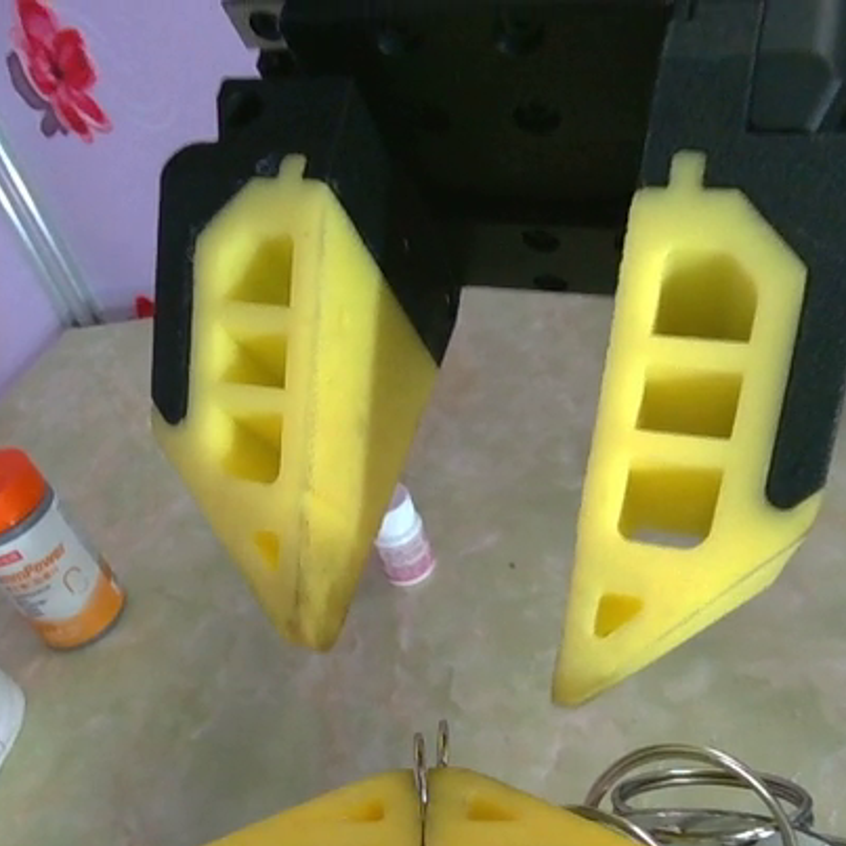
- Is the small white bottle located at <402, 540> over to the left of my hand? Write 1 for yes and 0 for no.
- 1
- Moving the gripper 0.12 metres ahead, are its fingertips carried past the small white bottle located at <402, 540>? Write 1 for yes and 0 for no.
- 0
